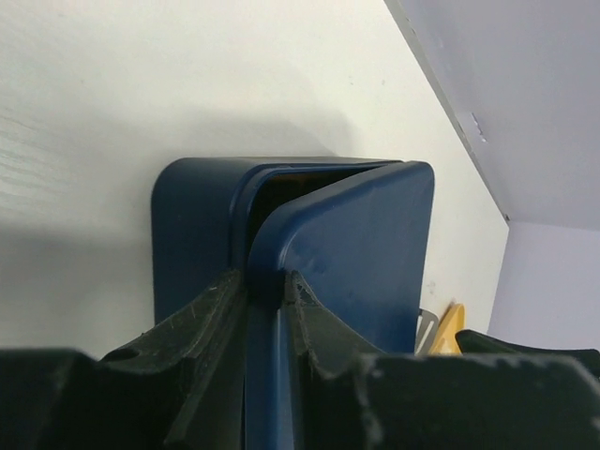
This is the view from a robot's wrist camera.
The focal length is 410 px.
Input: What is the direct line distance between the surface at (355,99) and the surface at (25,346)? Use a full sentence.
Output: Between the surface at (355,99) and the surface at (25,346), the distance is 27.5 centimeters.
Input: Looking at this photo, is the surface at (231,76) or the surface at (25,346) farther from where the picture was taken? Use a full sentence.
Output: Comparing how far the surface at (231,76) and the surface at (25,346) are from the camera, the farther is the surface at (231,76).
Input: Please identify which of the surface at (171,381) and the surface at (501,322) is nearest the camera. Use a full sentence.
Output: Of the surface at (171,381) and the surface at (501,322), the lower depth value goes to the surface at (171,381).
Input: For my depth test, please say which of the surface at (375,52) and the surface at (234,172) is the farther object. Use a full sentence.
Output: Checking the surface at (375,52) against the surface at (234,172), the farther from the camera turns out to be the surface at (375,52).
